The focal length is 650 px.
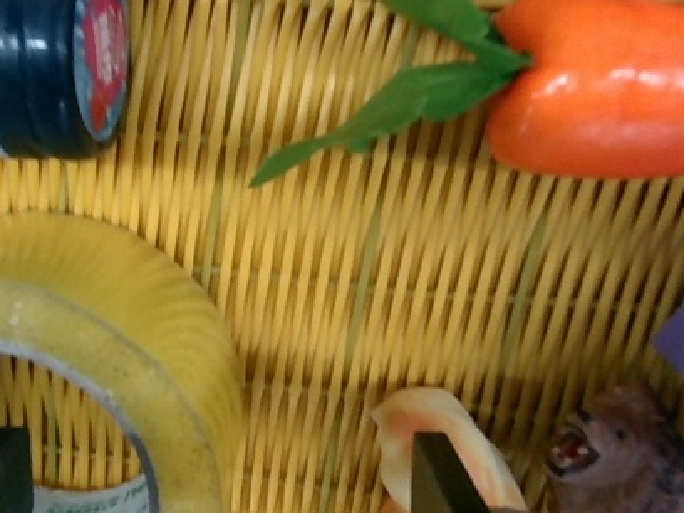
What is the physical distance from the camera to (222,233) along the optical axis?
179 millimetres

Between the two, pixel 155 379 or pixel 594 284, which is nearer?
pixel 155 379

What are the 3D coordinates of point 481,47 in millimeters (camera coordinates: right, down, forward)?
(29, -44, 137)

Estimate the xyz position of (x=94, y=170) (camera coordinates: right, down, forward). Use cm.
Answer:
(-6.8, -2.4, 17.1)

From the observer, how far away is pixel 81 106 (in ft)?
0.411

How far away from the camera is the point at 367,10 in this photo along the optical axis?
0.158 meters

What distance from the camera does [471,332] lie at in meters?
0.190

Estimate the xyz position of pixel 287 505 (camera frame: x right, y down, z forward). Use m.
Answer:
(-0.018, 0.078, 0.209)

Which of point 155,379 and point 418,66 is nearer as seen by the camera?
point 155,379

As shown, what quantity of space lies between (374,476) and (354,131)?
114mm

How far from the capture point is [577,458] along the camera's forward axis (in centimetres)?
17.4

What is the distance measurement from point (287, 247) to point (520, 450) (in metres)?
0.094

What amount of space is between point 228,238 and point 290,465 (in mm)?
75

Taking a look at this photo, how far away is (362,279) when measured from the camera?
183mm

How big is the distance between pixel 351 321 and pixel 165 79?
8.4cm

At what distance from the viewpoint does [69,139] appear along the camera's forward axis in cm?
12.9

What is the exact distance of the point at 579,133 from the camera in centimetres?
13.9

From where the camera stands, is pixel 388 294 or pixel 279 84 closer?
pixel 279 84

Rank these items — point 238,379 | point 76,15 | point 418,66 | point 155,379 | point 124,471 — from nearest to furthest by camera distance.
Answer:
point 76,15 < point 155,379 < point 418,66 < point 238,379 < point 124,471

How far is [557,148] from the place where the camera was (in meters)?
0.141

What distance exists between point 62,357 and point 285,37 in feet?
0.304

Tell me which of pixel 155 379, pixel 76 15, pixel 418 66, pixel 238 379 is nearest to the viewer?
pixel 76 15

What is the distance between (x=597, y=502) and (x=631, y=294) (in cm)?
5.5
